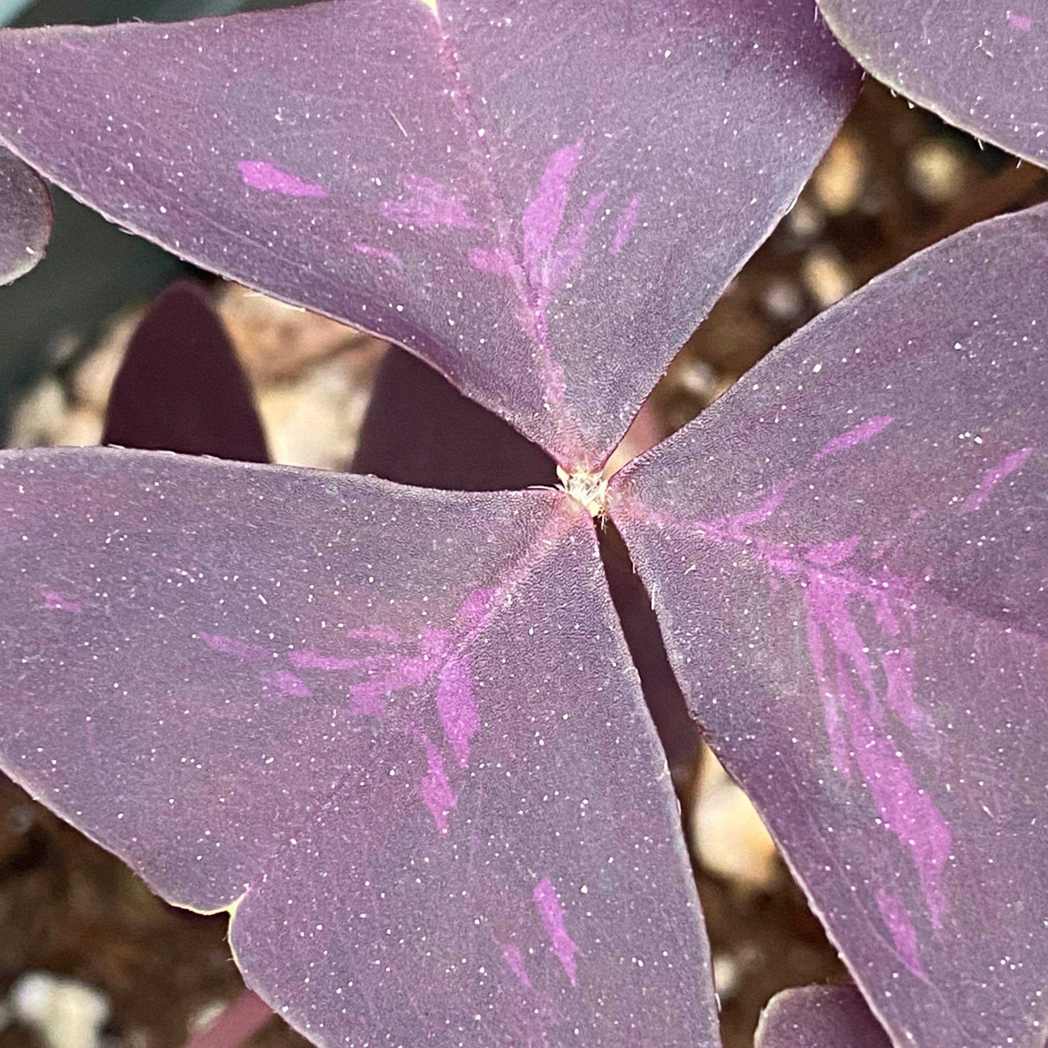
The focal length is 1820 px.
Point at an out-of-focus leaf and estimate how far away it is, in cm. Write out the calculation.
Position in the image: (183, 386)
Endpoints: (156, 300), (207, 453)
Span in pixels = sqrt((207 - 156)^2 + (453 - 300)^2) = 161 px
Actual span: about 1.0 cm
Depth = focal length * actual span / span in pixels = 1820 * 1.0 / 161 = 11.3 cm
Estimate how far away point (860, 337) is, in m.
0.09
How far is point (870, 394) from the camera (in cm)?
9.2
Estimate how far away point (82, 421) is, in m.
0.14
